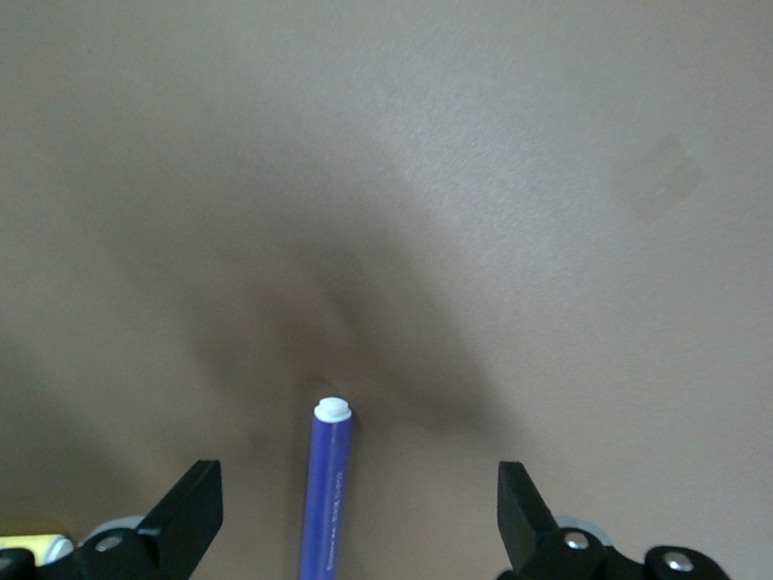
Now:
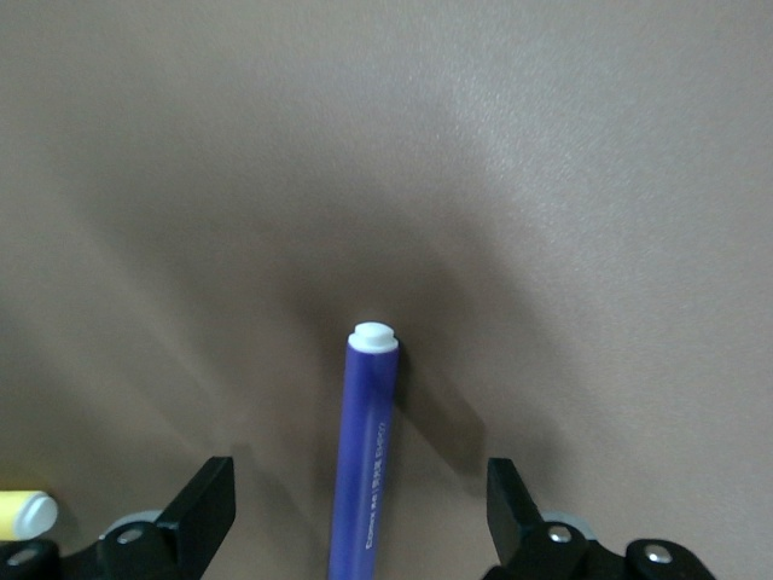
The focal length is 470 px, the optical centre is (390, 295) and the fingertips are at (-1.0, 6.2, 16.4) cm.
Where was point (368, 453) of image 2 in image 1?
[329, 498]
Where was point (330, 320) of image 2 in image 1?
[297, 381]
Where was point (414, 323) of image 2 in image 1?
[365, 395]
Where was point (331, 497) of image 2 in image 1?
[300, 532]
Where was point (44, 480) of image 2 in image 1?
[63, 525]
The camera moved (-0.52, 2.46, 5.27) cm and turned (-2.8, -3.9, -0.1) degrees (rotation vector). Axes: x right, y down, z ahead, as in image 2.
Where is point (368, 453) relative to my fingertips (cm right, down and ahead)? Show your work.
Same point in image 1: (329, 498)
Lens distortion: small, but the parallax is too slight for a reliable depth
Estimated depth ~ 14.6 cm
Right of the camera = (x - centre x) * depth / focal length = (368 - 390) * 14.6 / 470 = -0.7 cm
Down from the camera = (y - centre y) * depth / focal length = (453 - 295) * 14.6 / 470 = 4.9 cm
From the fingertips = (right, down, depth) - fingertips = (-0.7, 4.9, 14.6) - (-1.0, 6.2, 16.4) = (0.3, -1.3, -1.8) cm
Is that point where the fingertips would close? maybe
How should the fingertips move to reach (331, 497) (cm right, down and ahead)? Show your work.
Same point in image 1: (300, 532)
Lens distortion: small
Without the rotation = (300, 532) rotated by (2.8, 3.9, 0.1) degrees = (334, 501)
Shift in y = 501 - 497 = 4 px, too small to triangulate
Estimated depth ~ 16.1 cm
Right of the camera = (x - centre x) * depth / focal length = (331 - 390) * 16.1 / 470 = -2.0 cm
Down from the camera = (y - centre y) * depth / focal length = (497 - 295) * 16.1 / 470 = 6.9 cm
From the fingertips = (right, down, depth) - fingertips = (-2.0, 6.9, 16.1) - (-1.0, 6.2, 16.4) = (-1.0, 0.7, -0.3) cm
Is that point where the fingertips would close? yes
